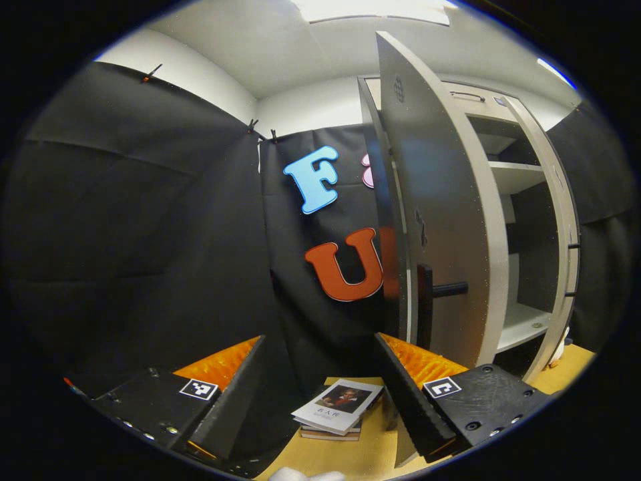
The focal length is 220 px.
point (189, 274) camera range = 21 inches
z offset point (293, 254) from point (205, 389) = 34 inches
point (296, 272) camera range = 37 inches
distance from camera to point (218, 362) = 4 inches
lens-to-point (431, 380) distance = 3 inches
